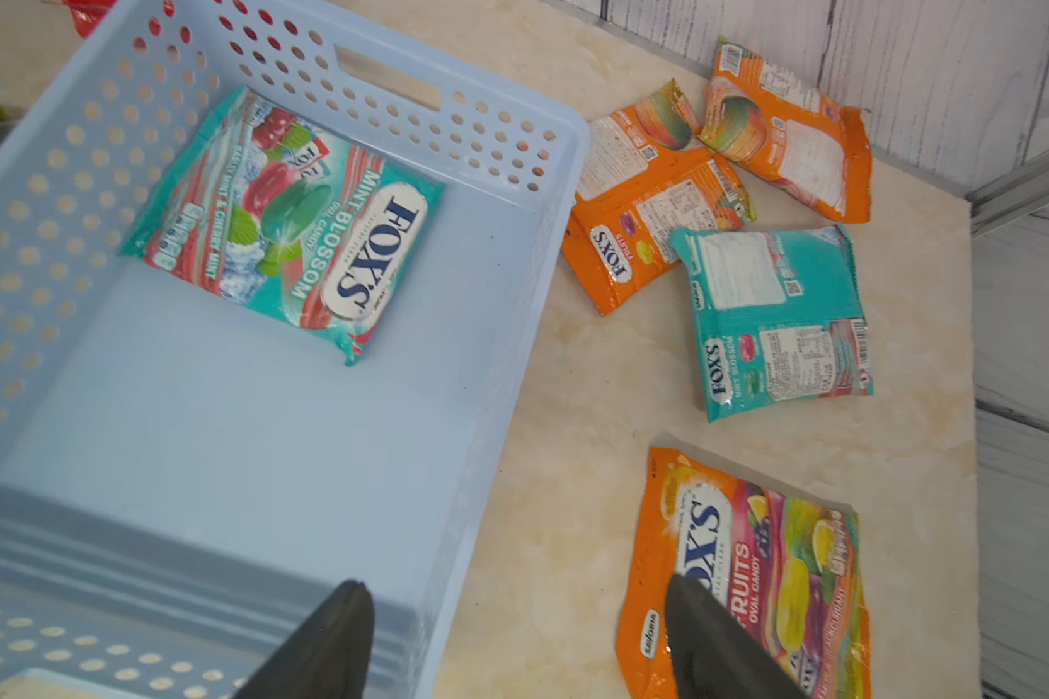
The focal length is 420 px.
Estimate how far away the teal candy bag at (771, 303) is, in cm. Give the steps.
Real span ≈ 11.9 cm
Opposite edges: (759, 232), (788, 399)
Span in the image = √((788 - 759)² + (399 - 232)²) = 169 px
Depth = focal length × real span / span in the image = 420 × 11.9 / 169 = 29.6 cm
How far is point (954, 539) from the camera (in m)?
0.32
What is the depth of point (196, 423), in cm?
24.2
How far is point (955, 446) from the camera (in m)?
0.34
